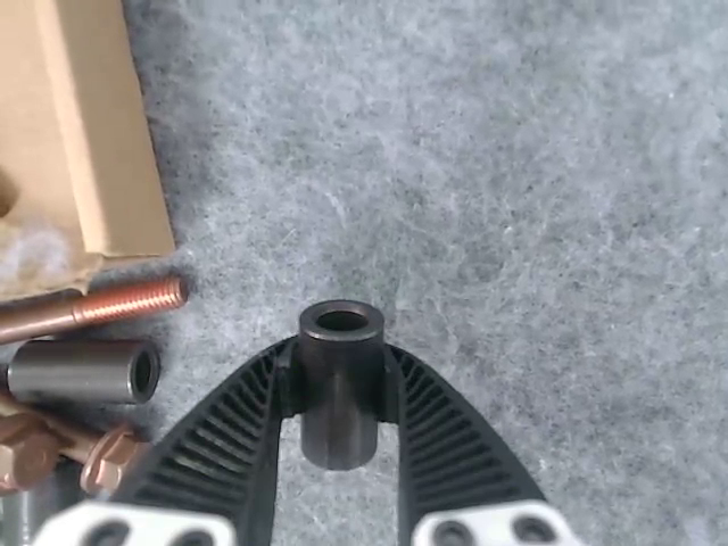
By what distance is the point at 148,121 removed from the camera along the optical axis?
155mm

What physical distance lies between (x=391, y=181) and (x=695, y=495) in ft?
0.417

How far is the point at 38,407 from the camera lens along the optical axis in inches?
5.82

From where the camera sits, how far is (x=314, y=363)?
0.113 m

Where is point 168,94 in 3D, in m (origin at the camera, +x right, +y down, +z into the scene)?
(-0.062, -0.054, 0.155)

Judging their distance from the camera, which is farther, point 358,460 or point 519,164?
point 519,164

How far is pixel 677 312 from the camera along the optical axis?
0.147 m

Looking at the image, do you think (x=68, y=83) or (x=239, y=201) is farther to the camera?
(x=239, y=201)

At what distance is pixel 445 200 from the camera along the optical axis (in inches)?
5.93

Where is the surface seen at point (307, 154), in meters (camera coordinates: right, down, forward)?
(-0.020, -0.036, 0.153)

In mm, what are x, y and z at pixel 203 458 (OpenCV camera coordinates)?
(-29, 32, 88)

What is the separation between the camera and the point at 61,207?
0.506ft

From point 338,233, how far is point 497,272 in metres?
0.048

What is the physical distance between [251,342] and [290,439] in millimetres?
31

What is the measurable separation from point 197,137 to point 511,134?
93 mm

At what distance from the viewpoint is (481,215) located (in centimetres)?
15.0

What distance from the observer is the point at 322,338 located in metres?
0.110

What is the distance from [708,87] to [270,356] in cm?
14.3

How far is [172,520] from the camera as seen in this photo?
7.5 centimetres

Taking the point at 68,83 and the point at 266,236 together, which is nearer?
the point at 68,83

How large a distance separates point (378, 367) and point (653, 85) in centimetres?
11.4
